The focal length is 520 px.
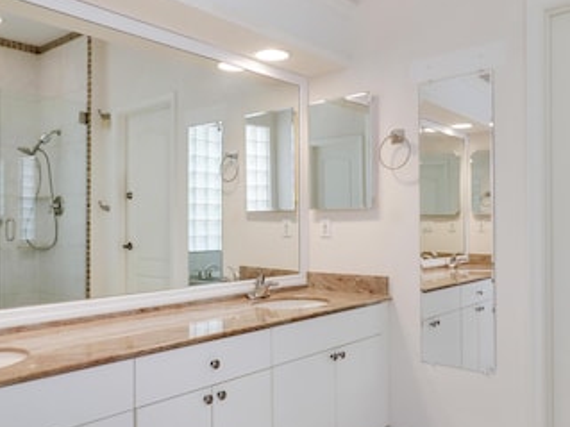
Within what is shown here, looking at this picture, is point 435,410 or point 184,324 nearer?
point 184,324

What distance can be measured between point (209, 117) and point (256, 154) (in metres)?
0.38

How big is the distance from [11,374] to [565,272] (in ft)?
7.46

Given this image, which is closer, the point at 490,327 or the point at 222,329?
the point at 222,329

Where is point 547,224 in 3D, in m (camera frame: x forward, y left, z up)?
(2.41, -1.19, -0.05)

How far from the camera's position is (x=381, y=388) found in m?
2.79

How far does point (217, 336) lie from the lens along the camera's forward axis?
1.87 metres

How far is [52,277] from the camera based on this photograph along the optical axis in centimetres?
208

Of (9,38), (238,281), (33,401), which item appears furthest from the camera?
(238,281)

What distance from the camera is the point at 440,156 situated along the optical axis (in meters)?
2.72

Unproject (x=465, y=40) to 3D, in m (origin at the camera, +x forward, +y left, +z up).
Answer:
(2.63, -0.89, 0.85)

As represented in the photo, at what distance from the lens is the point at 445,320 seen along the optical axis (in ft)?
8.81

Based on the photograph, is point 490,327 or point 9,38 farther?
point 490,327

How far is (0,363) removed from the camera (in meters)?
1.64

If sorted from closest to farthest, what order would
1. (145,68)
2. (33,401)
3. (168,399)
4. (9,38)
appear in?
(33,401), (168,399), (9,38), (145,68)

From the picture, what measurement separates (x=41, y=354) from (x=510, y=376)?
203 cm

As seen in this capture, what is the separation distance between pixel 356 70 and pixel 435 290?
131 centimetres

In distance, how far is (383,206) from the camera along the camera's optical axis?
291 cm

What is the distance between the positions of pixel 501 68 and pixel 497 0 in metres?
0.33

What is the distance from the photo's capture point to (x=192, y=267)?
8.63ft

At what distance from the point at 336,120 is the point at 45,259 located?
5.83ft

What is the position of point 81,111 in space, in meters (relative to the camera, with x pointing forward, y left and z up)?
(2.27, 0.90, 0.44)

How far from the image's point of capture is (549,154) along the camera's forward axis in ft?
7.98
